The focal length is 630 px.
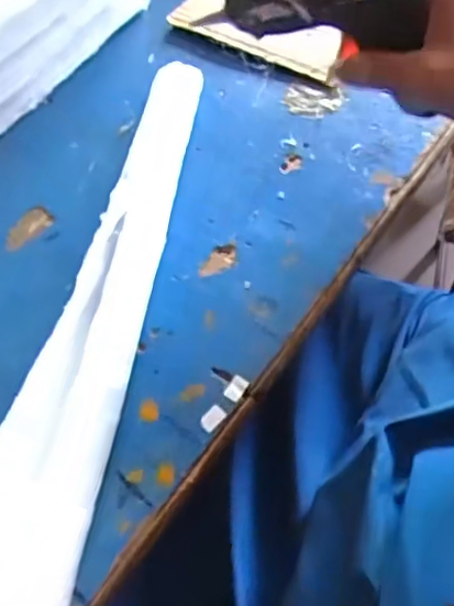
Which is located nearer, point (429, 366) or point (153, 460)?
point (153, 460)

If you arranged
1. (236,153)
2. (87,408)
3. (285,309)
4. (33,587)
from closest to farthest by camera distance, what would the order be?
(33,587) < (87,408) < (285,309) < (236,153)

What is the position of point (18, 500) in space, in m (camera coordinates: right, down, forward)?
(-0.087, 0.082, 0.285)

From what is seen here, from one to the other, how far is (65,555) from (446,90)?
10.97 inches

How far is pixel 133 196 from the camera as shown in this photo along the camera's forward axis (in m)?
0.375

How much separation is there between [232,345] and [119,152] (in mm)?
160

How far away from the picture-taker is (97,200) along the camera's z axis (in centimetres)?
40.0

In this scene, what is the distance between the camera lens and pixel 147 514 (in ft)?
1.000

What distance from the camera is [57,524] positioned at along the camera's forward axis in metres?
0.288

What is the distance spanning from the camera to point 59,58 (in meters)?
0.440

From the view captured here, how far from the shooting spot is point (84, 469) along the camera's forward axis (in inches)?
11.81

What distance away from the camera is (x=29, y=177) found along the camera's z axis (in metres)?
0.411

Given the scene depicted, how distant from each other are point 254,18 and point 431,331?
248 mm

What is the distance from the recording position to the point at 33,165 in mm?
416

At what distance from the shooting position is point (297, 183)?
392 mm

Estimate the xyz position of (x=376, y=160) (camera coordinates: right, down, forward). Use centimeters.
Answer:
(9.6, -9.1, 39.2)

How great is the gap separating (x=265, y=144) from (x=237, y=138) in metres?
0.020

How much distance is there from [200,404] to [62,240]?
139 mm

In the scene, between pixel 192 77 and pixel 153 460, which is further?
pixel 192 77

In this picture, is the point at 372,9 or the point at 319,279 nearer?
the point at 372,9

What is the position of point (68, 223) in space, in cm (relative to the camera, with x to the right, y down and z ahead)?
(-9.8, -5.0, 39.5)

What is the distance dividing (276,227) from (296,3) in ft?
0.422

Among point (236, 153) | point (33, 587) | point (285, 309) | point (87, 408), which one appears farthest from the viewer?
point (236, 153)
